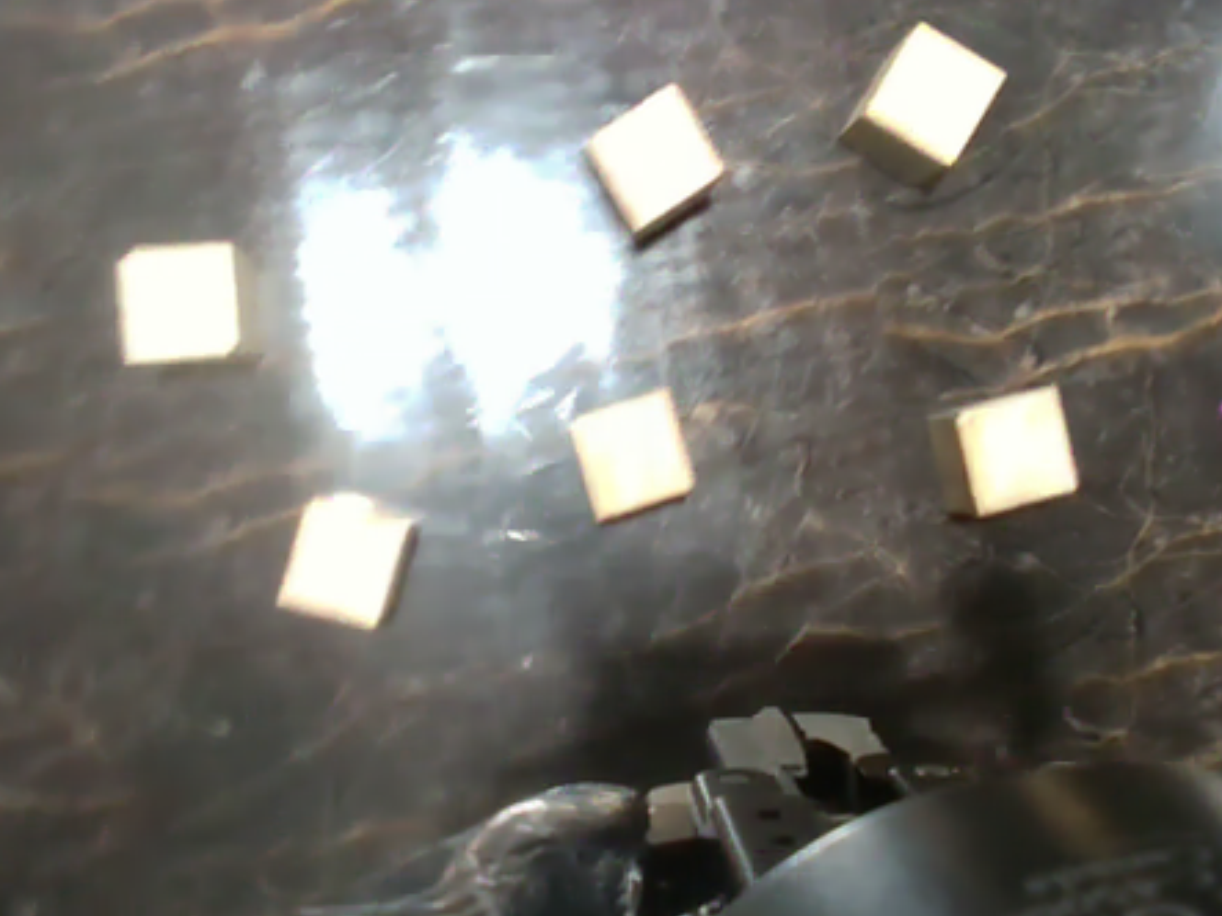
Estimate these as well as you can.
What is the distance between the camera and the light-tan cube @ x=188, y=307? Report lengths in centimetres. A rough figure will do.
Its depth is about 36 cm.
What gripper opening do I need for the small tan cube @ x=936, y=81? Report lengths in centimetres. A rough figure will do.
About 3 cm.
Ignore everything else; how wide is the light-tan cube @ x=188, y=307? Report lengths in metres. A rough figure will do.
Around 0.04 m, I'd say.
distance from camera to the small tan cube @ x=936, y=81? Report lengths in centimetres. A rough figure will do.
I'd say 37 cm.
